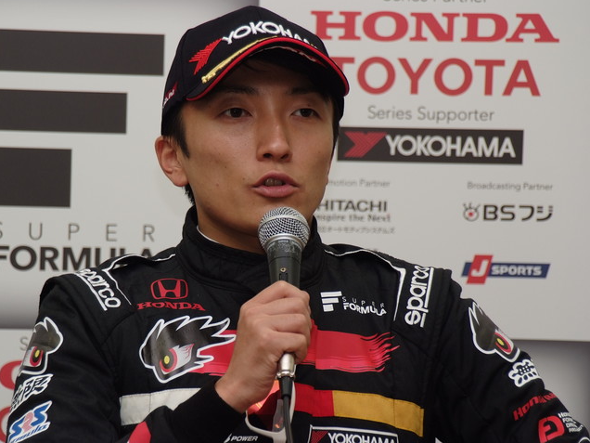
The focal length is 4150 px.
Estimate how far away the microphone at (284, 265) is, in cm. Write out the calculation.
Edges: (283, 206), (283, 377)
Actual size across the view ≈ 16.7 cm
Size in pixels = 377 - 206 = 171 px
Depth = focal length × actual size / size in pixels = 4150 × 16.7 / 171 = 405.3 cm
